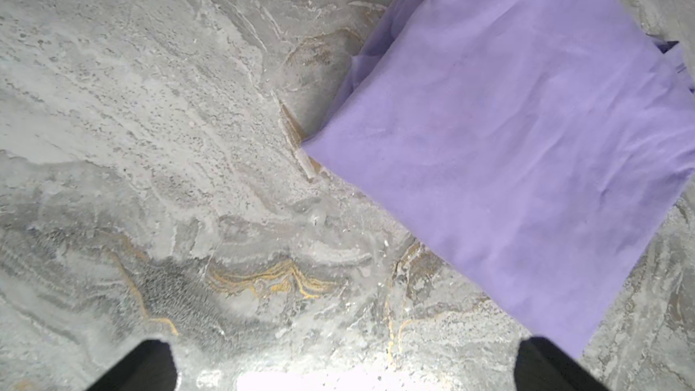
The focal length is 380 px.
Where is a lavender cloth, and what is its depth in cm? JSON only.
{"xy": [516, 124], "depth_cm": 24.5}
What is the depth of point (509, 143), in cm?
24.6
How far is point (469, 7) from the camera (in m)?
0.225
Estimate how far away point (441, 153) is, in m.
0.237
